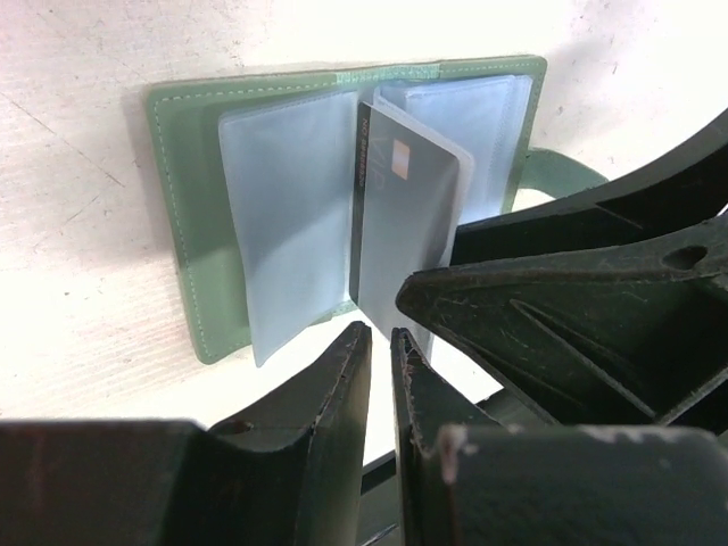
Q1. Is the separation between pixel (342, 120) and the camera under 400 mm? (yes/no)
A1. yes

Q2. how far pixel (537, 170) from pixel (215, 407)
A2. Close to 19 cm.

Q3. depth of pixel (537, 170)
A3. Roughly 24 cm.

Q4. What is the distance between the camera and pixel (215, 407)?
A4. About 22 cm.

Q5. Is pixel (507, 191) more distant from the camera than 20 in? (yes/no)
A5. no

